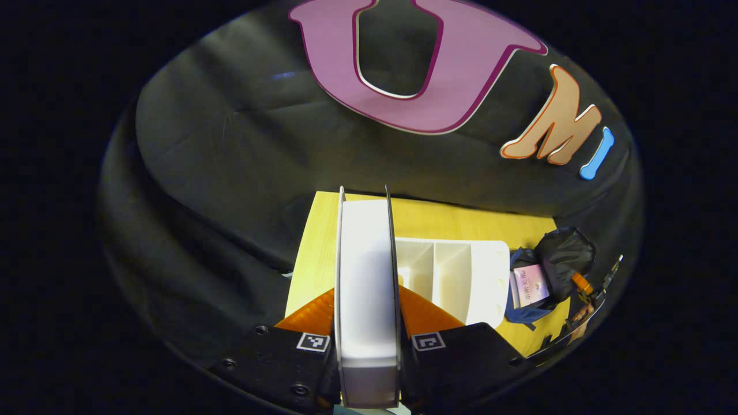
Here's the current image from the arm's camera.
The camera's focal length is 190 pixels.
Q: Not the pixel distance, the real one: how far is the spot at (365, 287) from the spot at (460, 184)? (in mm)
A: 434 mm
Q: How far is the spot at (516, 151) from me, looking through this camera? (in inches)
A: 10.9 in
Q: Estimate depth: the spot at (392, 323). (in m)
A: 0.094 m
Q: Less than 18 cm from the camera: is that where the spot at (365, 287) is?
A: yes
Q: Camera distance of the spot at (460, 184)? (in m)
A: 0.441 m
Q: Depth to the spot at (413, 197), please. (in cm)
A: 56.0 cm
